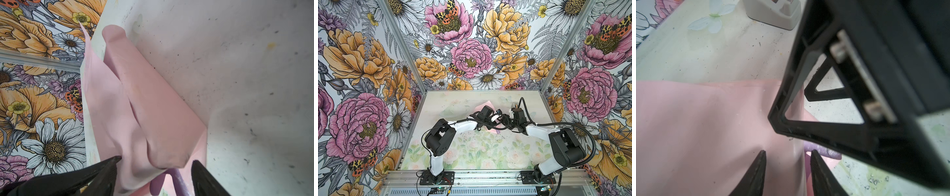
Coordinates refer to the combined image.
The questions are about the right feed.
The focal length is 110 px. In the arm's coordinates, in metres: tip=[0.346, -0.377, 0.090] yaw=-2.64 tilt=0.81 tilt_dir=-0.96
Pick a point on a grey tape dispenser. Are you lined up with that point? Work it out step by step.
Grey tape dispenser: pixel (780, 15)
Spot straight below the gripper: (793, 149)
Offset right in the picture ≈ -0.019 m
Offset up in the picture ≈ 0.220 m
Picture right, in the arm's axes = (cos(yaw), sin(yaw)) = (cos(-2.64), sin(-2.64)) = (-0.877, -0.481)
Picture up, in the arm's axes = (-sin(yaw), cos(yaw)) = (0.481, -0.877)
Move = offset right × picture right + offset up × picture up = -0.019 × (-0.877, -0.481) + 0.220 × (0.481, -0.877) = (0.122, -0.184) m
Goal = tip + move = (0.346, -0.377) + (0.122, -0.184) = (0.468, -0.561) m
Distance to move = √(0.122² + (-0.184)²) = 0.221 m
Lined up (within 0.02 m)? 0.221 ≥ 0.02, so no
